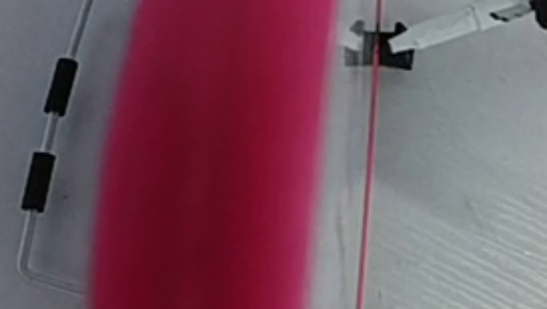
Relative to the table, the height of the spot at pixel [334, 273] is 0.000m.
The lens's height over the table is 0.302m.
